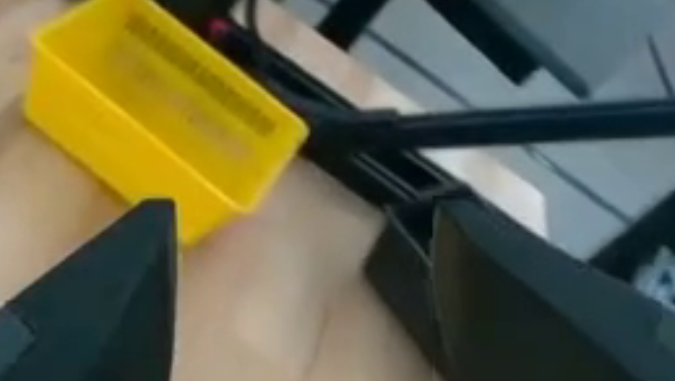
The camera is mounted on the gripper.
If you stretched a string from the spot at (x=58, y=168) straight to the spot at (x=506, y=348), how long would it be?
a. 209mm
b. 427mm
b
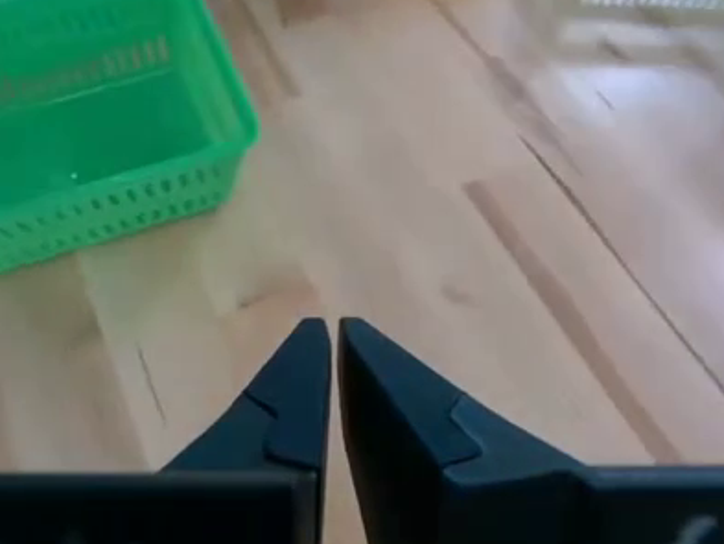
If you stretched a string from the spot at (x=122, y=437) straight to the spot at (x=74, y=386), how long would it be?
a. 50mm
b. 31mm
b
